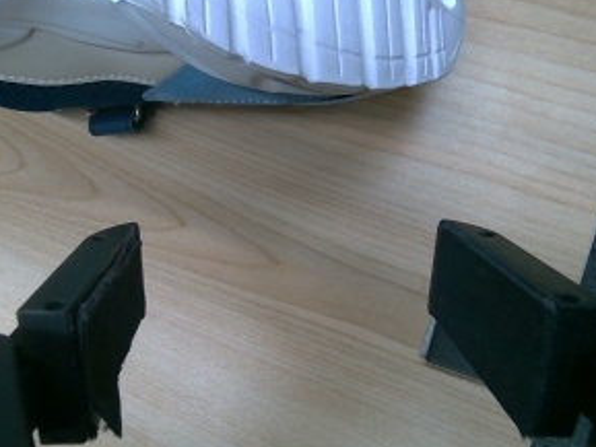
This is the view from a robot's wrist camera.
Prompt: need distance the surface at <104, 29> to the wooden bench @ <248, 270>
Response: 0.096 metres

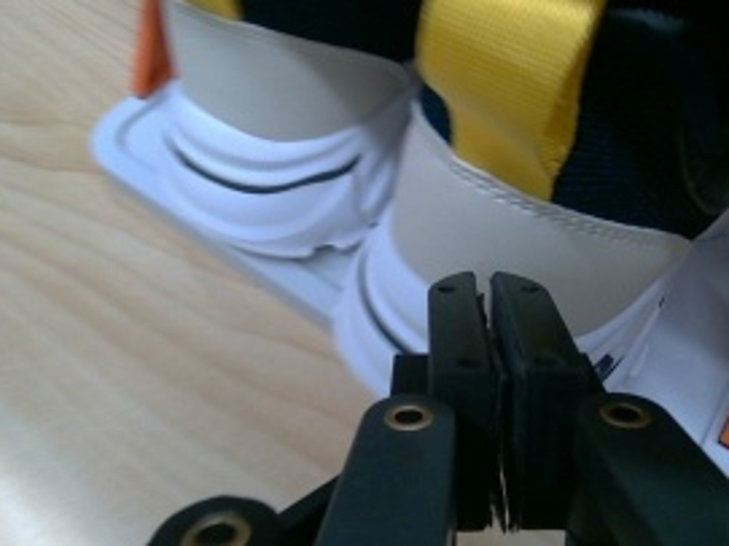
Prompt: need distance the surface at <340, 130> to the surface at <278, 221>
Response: 0.033 metres

